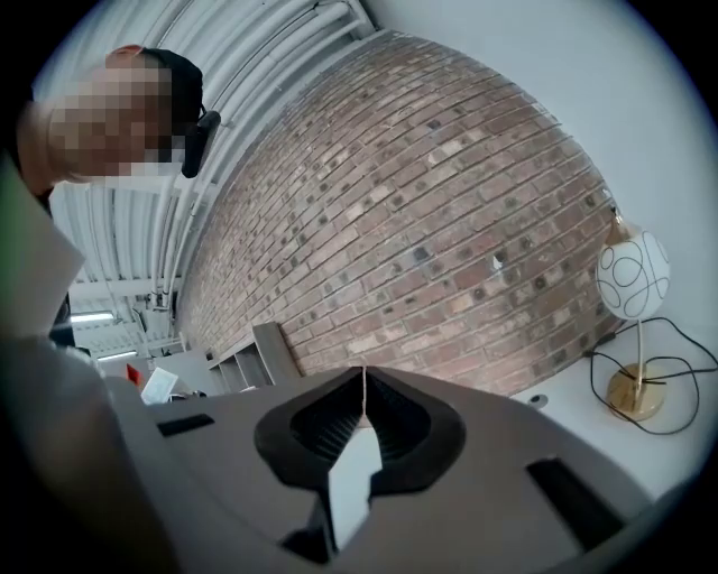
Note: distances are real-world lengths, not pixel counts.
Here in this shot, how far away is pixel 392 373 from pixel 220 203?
1.621 m

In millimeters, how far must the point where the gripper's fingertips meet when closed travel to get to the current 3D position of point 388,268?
426

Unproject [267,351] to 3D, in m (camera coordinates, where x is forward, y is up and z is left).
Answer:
(0.619, -0.272, 0.392)

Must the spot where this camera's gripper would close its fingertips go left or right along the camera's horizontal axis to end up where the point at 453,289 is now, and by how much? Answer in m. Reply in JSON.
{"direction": "right", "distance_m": 0.255}

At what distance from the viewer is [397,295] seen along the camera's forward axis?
0.505 m

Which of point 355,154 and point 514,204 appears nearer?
point 514,204

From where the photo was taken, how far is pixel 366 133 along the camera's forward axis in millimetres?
510

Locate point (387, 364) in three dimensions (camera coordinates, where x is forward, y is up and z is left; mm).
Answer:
(530, -264, -80)

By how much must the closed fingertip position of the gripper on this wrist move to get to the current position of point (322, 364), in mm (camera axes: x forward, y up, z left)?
(541, -272, 159)

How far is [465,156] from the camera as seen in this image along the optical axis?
38.8 centimetres

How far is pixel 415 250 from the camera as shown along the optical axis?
1.556 ft

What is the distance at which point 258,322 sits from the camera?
821 mm

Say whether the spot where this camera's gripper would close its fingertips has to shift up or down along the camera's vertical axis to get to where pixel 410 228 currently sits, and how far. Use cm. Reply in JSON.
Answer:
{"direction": "up", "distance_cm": 22.0}

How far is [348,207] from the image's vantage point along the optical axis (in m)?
0.556

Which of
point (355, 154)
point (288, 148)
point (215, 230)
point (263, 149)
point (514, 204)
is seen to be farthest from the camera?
point (215, 230)

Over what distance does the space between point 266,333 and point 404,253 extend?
636mm

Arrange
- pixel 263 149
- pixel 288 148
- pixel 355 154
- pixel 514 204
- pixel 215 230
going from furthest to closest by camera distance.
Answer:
pixel 215 230, pixel 263 149, pixel 288 148, pixel 355 154, pixel 514 204

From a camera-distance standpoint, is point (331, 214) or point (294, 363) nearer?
point (331, 214)

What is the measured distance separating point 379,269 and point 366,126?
0.556 meters

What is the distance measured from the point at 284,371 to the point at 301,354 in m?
0.102

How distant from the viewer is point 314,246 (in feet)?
2.051

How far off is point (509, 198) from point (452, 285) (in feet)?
0.971

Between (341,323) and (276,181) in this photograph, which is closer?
(341,323)

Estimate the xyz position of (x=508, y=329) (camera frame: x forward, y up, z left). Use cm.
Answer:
(37.6, -12.0, -39.8)

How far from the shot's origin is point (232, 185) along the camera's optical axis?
3.072 feet

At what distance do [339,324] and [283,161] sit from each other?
0.825m

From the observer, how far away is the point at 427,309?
47.0 cm
